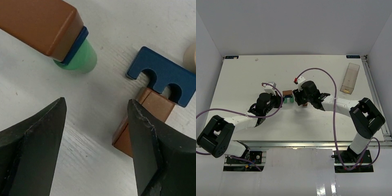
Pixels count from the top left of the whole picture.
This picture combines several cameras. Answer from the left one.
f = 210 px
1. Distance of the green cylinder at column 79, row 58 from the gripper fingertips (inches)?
1.4 inches
